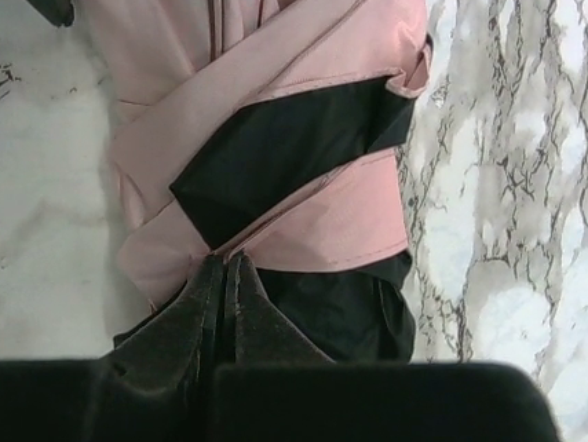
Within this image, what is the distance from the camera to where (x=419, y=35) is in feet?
0.463

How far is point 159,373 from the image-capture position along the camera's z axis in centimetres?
7.2

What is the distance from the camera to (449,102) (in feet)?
0.676

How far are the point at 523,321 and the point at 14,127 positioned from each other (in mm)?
221

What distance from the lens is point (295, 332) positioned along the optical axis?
0.093m

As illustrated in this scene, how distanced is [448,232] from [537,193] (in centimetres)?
4.5

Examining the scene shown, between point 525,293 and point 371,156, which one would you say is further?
point 525,293

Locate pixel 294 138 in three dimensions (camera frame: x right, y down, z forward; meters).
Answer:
(0.000, -0.020, 0.130)

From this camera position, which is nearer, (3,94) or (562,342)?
(3,94)

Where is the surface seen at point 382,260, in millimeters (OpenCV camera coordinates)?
(24, 11, 151)

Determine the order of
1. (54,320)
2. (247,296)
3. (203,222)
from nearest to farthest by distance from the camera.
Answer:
1. (247,296)
2. (203,222)
3. (54,320)

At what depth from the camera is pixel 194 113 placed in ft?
0.408

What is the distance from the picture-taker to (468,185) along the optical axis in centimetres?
22.0

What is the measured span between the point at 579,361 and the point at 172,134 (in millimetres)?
235

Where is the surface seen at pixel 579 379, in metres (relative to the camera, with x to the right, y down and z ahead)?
(0.137, 0.076, 0.274)

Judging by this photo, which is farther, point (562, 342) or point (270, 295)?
point (562, 342)

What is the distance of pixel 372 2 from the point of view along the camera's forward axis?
0.130 metres

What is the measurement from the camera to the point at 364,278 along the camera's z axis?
5.91 inches

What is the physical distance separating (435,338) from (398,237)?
0.311 ft

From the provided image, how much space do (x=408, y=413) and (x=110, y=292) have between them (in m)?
0.159

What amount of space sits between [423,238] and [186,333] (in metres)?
0.145

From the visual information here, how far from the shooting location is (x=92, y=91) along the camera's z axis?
158 mm

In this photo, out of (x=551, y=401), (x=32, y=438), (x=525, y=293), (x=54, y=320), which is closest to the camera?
(x=32, y=438)
